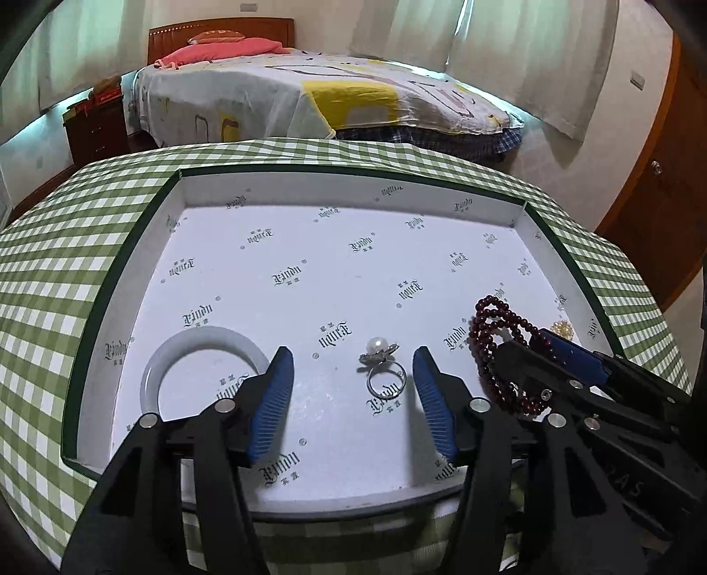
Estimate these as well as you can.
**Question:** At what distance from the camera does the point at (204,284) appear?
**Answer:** Close to 15 cm.

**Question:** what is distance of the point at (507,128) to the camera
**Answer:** Maybe 104 cm.

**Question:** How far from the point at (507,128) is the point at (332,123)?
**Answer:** Approximately 116 cm.

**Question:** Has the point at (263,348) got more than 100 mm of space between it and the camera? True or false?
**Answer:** true

